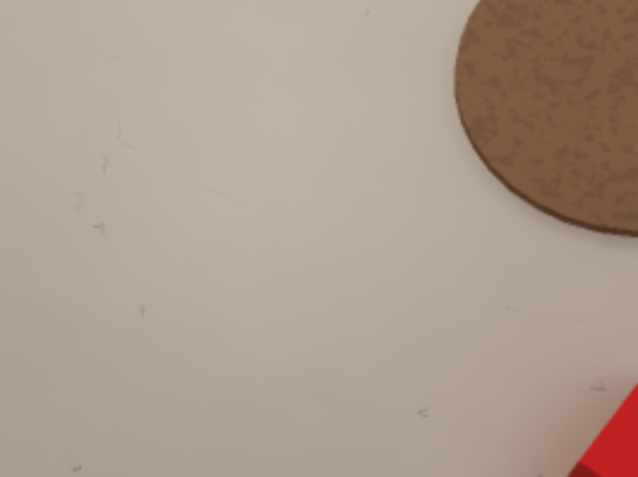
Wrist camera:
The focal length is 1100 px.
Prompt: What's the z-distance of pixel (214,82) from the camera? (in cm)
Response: around 35.4 cm

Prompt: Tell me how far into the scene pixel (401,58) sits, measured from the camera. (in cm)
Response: around 35.4 cm

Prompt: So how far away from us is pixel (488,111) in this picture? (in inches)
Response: around 13.4 in

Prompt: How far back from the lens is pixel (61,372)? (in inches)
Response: around 12.4 in

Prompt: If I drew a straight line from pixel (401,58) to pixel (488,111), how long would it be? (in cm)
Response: around 3.4 cm

